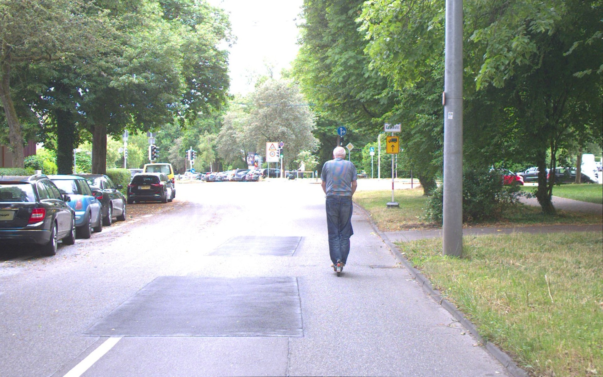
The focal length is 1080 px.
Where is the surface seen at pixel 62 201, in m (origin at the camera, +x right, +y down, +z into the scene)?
(-4.34, 0.31, 19.68)

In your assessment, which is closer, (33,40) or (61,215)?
(61,215)

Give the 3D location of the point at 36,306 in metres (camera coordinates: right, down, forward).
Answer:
(-2.99, 1.37, 12.22)

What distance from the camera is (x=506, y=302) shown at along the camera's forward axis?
439 inches

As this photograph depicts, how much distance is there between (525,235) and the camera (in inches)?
877

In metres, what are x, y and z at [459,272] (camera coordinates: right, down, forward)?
(2.15, 1.17, 14.47)

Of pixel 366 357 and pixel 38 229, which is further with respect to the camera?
pixel 38 229

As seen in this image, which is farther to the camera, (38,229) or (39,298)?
(38,229)

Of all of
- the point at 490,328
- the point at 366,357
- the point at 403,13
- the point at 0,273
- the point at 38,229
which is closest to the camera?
the point at 366,357

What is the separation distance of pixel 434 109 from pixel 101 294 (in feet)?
62.9

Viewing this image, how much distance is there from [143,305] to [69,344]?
262 cm

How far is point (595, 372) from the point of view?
7.49 meters

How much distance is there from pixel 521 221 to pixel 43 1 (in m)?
14.2

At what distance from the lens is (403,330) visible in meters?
10.4

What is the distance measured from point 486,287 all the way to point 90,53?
75.8 ft

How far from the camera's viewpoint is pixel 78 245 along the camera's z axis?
857 inches

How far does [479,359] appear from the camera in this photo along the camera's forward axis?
29.0 feet

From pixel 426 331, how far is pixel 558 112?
2000cm

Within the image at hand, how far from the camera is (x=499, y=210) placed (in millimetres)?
27400

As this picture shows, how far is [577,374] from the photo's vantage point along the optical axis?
747 centimetres

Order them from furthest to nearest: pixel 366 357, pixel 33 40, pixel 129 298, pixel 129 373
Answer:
1. pixel 33 40
2. pixel 129 298
3. pixel 366 357
4. pixel 129 373

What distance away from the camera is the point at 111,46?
110ft

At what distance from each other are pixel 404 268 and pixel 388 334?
24.1 ft
